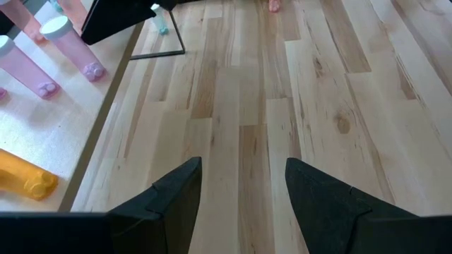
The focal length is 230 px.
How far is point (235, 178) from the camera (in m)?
0.32
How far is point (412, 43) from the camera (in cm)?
39.4
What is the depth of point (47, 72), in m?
0.27
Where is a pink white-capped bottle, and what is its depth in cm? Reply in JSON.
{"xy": [27, 27], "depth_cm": 30.0}
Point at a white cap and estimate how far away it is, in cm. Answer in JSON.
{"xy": [55, 28], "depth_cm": 20.8}
